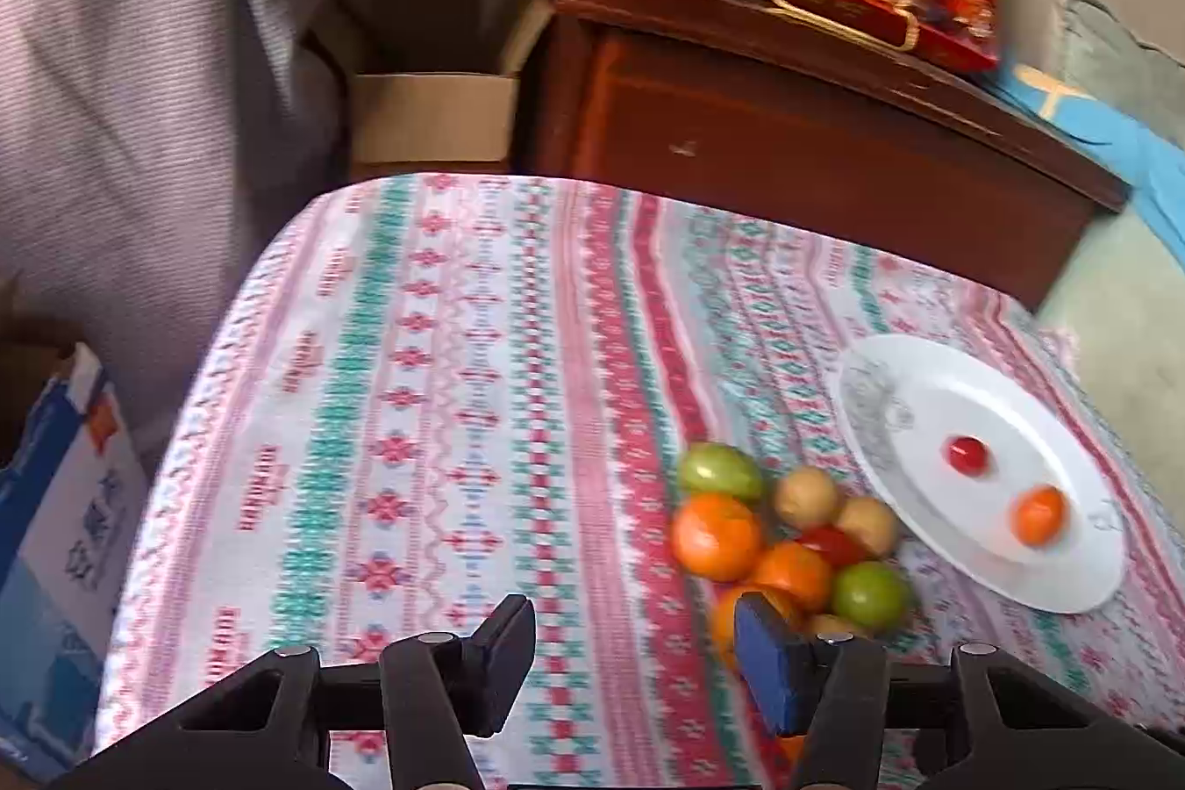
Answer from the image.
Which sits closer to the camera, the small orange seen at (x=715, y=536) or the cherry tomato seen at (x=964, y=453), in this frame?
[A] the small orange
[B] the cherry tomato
A
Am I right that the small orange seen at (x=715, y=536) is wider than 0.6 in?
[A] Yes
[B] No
A
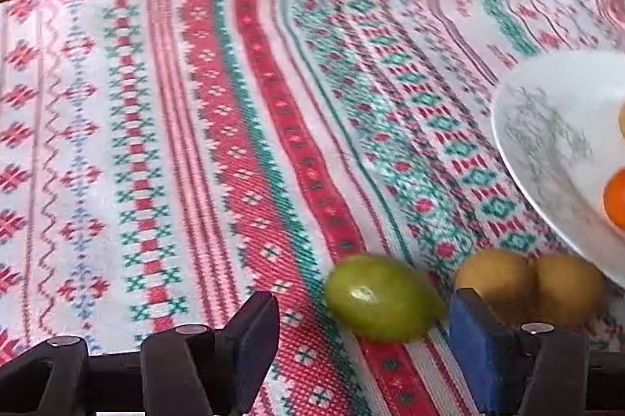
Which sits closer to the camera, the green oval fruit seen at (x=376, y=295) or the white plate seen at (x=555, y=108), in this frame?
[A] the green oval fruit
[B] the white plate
A
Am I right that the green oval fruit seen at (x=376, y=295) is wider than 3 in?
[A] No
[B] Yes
A
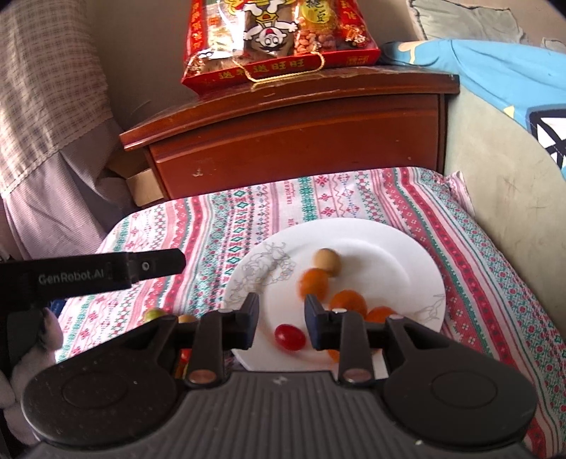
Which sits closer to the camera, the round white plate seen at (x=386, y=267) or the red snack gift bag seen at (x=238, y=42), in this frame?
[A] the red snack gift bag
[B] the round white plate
B
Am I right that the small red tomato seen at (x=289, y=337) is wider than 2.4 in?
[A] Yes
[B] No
B
